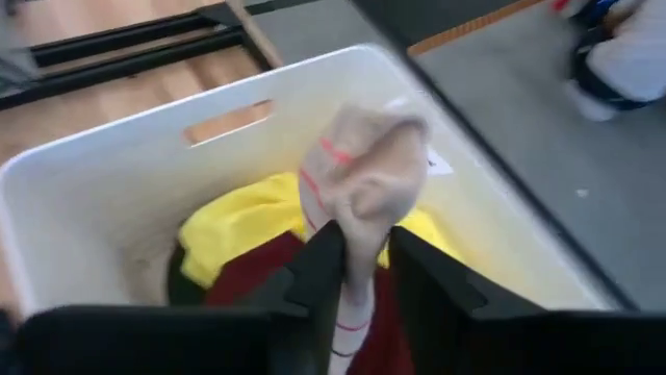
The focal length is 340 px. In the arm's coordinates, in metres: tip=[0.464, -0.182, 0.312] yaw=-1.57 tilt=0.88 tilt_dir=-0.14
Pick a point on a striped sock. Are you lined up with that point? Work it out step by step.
Striped sock: at (363, 171)
Where the gripper would land if lowered straight down: (365, 246)
Error right in the image ~ -0.004 m
Error up in the image ~ 0.020 m
Image right, in the arm's axes = (cos(yaw), sin(yaw)) = (cos(-1.57), sin(-1.57)) = (0.001, -1.000)
Image up, in the arm's axes = (-sin(yaw), cos(yaw)) = (1.000, 0.001)
Move = error right * image right + error up * image up = -0.004 * (0.001, -1.000) + 0.020 * (1.000, 0.001) = (0.020, 0.004) m
New position = tip + move = (0.464, -0.182) + (0.020, 0.004) = (0.484, -0.178) m
Distance to move = sqrt(0.020**2 + 0.004**2) = 0.02040 m
Lined up (within 0.02 m)? 0.02040 >= 0.02, so no
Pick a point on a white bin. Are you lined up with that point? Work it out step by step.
White bin: at (94, 178)
Where the gripper would land if lowered straight down: (365, 246)
Error right in the image ~ -0.162 m
Error up in the image ~ 0.085 m
Image right, in the arm's axes = (cos(yaw), sin(yaw)) = (cos(-1.57), sin(-1.57)) = (0.001, -1.000)
Image up, in the arm's axes = (-sin(yaw), cos(yaw)) = (1.000, 0.001)
Move = error right * image right + error up * image up = -0.162 * (0.001, -1.000) + 0.085 * (1.000, 0.001) = (0.085, 0.162) m
New position = tip + move = (0.464, -0.182) + (0.085, 0.162) = (0.549, -0.020) m
Distance to move = sqrt(0.085**2 + 0.162**2) = 0.183 m
Lined up (within 0.02 m)? 0.183 >= 0.02, so no
